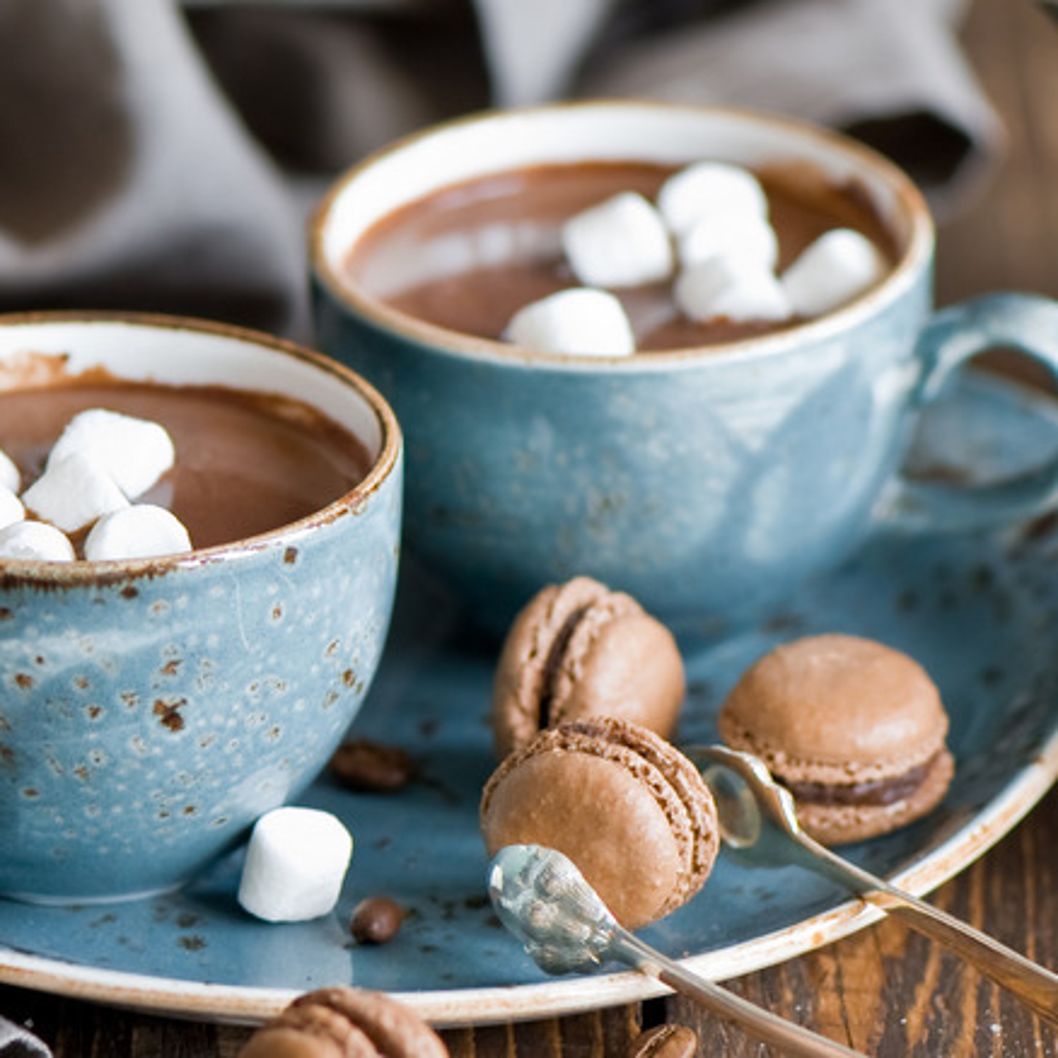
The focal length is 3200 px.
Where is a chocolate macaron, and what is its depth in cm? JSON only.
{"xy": [609, 812], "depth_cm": 44.0}
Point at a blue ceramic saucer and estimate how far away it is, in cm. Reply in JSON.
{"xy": [421, 834], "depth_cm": 48.5}
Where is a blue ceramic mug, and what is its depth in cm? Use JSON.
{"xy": [682, 421], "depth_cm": 49.3}
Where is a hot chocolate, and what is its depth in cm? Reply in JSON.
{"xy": [201, 484], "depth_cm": 46.7}
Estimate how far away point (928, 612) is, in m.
0.546
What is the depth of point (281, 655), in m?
0.440
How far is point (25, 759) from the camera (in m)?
0.435
